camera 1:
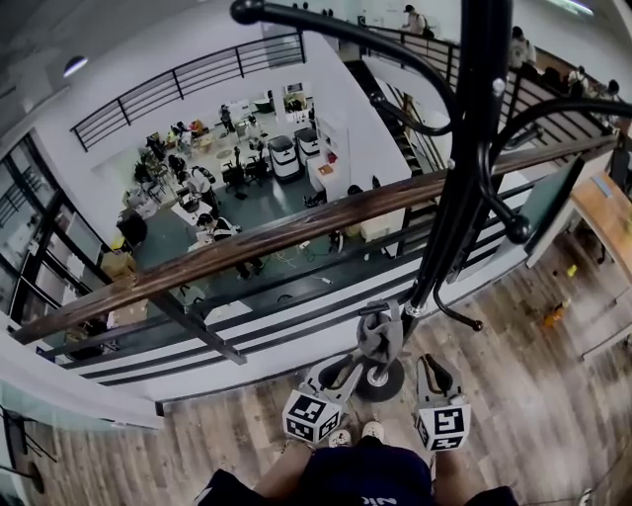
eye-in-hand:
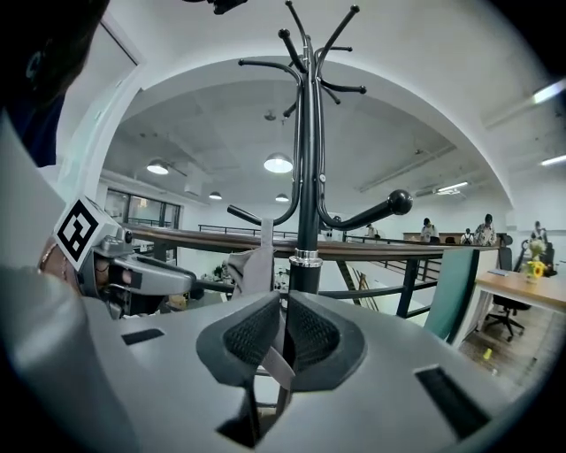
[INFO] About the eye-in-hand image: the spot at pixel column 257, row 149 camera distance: 3.1 m
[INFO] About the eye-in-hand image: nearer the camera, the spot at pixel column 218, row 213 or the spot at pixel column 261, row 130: The spot at pixel column 261, row 130
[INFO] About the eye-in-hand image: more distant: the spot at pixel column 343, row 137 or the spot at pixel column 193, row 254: The spot at pixel column 193, row 254
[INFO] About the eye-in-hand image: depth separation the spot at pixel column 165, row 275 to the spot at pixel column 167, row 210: 4.3 m
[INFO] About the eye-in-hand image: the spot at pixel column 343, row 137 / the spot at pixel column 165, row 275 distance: 3.8 m
